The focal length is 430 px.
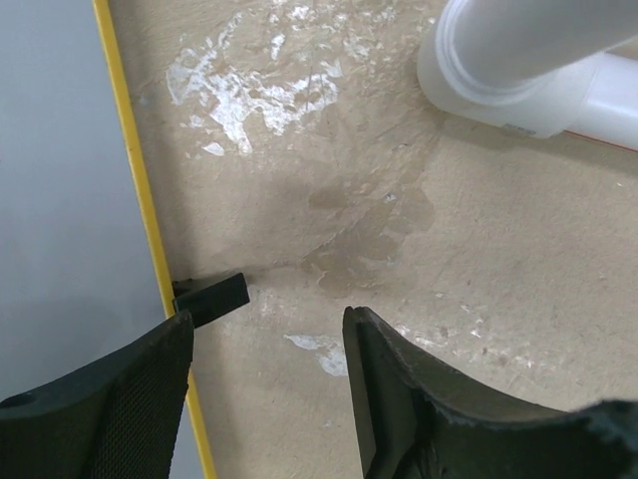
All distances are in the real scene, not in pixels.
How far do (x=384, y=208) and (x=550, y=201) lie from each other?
2.42 inches

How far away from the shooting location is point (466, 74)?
0.379ft

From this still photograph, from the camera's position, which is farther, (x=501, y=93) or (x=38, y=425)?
(x=501, y=93)

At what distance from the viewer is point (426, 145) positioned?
0.165 meters

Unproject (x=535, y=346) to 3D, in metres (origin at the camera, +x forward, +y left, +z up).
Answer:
(0.179, -0.088, -0.044)

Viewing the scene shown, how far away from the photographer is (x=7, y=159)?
13.0 cm

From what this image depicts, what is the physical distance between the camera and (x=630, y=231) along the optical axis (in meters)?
0.166

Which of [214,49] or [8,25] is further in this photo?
[214,49]

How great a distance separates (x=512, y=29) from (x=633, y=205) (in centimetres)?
11.3

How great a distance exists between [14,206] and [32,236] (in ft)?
0.036

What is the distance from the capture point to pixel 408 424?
0.251 feet

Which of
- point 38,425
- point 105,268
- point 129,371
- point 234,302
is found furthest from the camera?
point 234,302

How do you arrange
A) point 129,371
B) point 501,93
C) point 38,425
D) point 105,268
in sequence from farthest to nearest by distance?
point 105,268 > point 501,93 > point 129,371 > point 38,425

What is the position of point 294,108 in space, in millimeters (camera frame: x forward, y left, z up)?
(165, 10, 50)

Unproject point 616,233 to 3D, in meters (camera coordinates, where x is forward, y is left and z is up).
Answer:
(0.167, -0.112, 0.002)

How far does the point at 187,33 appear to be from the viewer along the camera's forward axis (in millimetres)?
162

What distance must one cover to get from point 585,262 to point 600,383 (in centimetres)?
5.3

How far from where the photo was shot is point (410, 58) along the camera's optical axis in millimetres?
158

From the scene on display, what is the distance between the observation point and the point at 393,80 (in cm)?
16.0

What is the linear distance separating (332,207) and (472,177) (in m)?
0.054

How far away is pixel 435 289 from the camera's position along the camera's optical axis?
0.177 metres

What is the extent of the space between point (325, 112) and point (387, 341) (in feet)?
0.300
